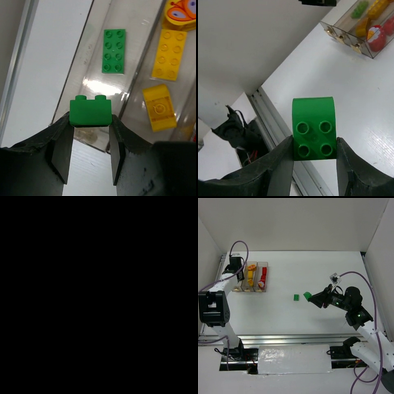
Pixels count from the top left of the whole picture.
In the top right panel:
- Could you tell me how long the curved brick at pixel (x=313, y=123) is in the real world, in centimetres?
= 4.6
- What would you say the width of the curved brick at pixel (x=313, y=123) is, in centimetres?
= 3.2
